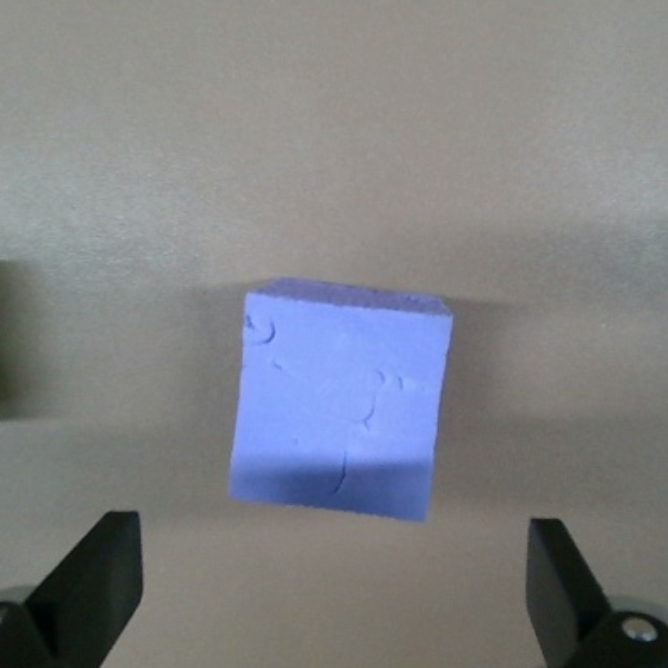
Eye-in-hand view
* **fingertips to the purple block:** 53 millimeters
